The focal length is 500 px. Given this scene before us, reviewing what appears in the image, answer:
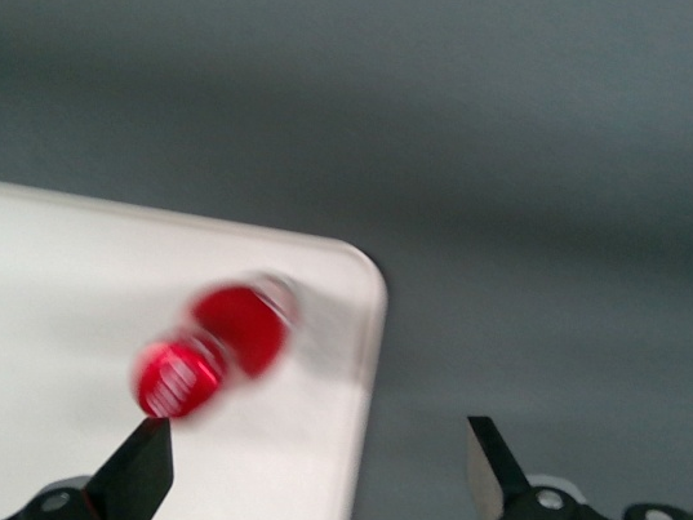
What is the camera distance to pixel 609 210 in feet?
1.177

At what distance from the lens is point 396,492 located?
351mm

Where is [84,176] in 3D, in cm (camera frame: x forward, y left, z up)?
(34.5, 18.4, 5.9)

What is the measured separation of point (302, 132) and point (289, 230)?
0.230ft

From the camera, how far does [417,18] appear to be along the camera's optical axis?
35.6 cm

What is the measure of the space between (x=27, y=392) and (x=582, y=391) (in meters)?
0.391

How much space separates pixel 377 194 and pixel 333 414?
0.158 metres

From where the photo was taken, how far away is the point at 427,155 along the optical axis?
35.4 cm

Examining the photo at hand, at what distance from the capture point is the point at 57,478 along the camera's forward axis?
13.44 inches

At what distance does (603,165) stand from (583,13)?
0.113 meters

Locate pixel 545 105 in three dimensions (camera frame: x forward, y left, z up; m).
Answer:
(0.358, -0.144, 0.112)

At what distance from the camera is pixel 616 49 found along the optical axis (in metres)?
0.361

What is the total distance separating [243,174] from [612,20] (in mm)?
292

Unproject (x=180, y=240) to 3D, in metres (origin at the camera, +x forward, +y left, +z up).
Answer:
(0.345, 0.116, 0.014)

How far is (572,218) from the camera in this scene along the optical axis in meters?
0.358

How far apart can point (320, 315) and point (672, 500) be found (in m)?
0.287

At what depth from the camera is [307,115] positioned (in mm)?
352

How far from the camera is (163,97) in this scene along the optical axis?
13.70 inches
